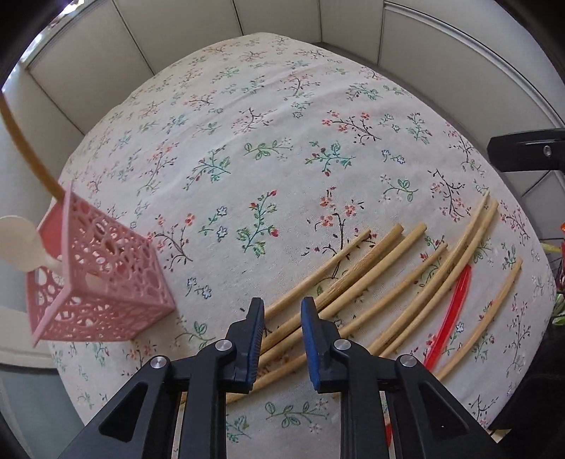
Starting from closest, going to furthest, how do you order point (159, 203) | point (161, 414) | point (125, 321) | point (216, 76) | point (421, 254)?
point (161, 414), point (125, 321), point (421, 254), point (159, 203), point (216, 76)

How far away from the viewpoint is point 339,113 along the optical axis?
0.196 meters

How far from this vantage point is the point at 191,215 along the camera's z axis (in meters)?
0.176

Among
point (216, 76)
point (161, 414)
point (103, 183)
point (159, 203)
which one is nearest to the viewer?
point (161, 414)

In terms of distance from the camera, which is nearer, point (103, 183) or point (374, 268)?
point (374, 268)

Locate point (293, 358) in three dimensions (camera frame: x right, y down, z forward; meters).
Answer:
(0.007, 0.075, 0.134)

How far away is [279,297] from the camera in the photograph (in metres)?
0.148

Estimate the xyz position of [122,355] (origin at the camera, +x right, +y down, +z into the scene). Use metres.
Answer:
(-0.150, 0.100, 0.143)

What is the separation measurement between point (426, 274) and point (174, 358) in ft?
0.676

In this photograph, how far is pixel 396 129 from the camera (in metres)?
0.183

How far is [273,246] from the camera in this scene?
0.160 meters

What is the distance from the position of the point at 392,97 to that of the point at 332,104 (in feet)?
0.281

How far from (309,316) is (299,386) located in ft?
0.221

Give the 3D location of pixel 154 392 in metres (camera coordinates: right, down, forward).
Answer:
(-0.040, 0.044, 0.047)

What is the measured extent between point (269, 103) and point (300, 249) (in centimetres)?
18.5

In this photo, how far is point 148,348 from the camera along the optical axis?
14.4 cm

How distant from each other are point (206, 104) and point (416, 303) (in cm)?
32.7

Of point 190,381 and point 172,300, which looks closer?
point 190,381

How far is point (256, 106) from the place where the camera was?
0.219 m

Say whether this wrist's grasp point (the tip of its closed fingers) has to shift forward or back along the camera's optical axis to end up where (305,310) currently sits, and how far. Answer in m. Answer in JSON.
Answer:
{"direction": "back", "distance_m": 0.023}

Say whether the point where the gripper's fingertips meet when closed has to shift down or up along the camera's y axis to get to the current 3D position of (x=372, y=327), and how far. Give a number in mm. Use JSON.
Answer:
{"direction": "down", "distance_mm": 20}

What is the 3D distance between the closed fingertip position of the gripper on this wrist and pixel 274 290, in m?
0.021

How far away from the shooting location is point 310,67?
23.8 cm

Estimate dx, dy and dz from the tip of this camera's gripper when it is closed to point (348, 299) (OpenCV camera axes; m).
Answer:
(0.044, 0.000, 0.009)

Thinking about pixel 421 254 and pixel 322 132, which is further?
pixel 322 132

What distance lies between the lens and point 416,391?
0.156ft
